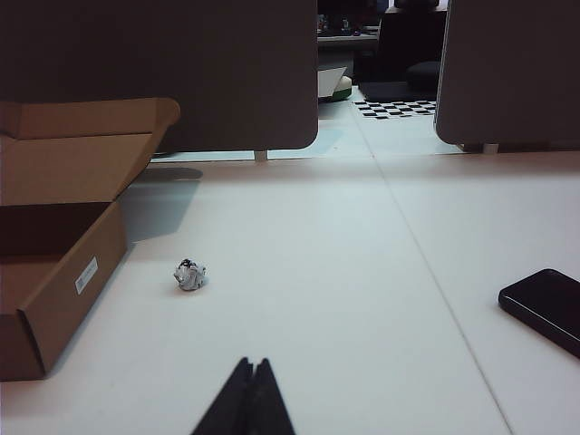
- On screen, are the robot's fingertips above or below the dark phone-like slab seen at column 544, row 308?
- below
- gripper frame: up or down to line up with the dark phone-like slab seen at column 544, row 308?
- down
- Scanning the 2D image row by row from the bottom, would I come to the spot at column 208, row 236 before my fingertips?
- no
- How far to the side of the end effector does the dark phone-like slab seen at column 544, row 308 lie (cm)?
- 21.0 cm right
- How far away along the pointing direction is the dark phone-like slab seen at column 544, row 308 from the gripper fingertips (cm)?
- 19.4 cm
